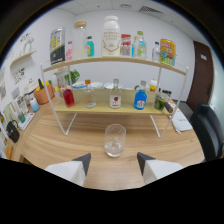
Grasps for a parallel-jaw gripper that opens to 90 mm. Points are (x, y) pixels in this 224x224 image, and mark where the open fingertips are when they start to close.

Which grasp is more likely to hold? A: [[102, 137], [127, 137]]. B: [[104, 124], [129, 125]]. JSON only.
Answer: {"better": "A", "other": "misses"}

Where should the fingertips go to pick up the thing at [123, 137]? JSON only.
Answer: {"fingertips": [[102, 136], [128, 137]]}

